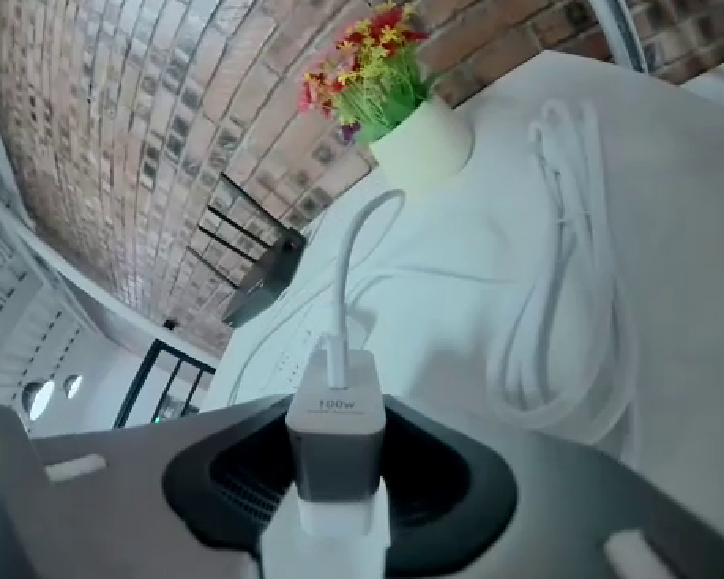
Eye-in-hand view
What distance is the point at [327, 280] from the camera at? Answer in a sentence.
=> The point at [327, 280] sits 31.6 cm from the camera.
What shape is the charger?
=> The charger is a rectangular block.
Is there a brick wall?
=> Yes, behind the table.
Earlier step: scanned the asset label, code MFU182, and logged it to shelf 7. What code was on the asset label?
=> The asset label's code was MFU182.
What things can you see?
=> There is a charger with a cable, a coiled white cable, a potted bunch of flowers, and a black router with antennas on a white table by a brick wall.
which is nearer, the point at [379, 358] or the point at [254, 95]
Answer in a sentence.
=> Looking at the point at [379, 358] and the point at [254, 95], what sits nearer the lens is the point at [379, 358].
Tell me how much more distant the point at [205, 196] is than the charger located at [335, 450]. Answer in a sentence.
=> The difference in camera distance, the point at [205, 196] minus the charger located at [335, 450], is 46.4 cm.
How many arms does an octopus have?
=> An octopus has eight arms.
